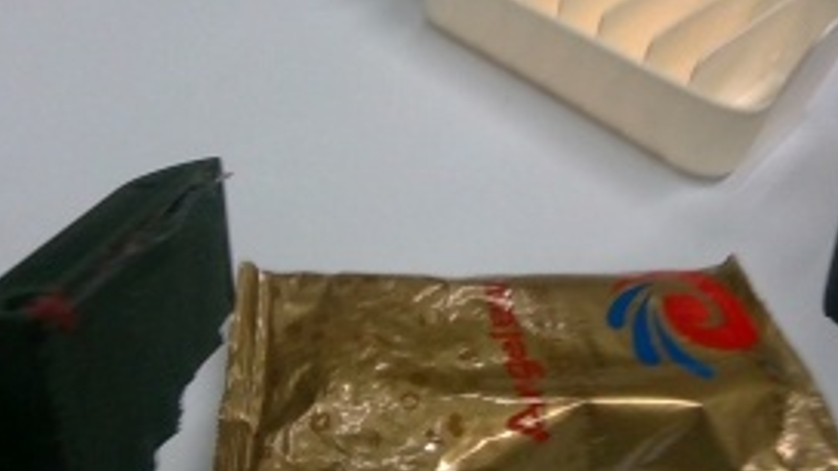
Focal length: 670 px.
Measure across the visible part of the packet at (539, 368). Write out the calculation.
Actual size ≈ 19.2 cm
Endpoints: (221, 402), (785, 343)
Apparent size = √((785 − 221)² + (402 − 343)²) = 567 px
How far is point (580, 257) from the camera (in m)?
0.29
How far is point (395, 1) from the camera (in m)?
0.44
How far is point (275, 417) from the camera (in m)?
0.19
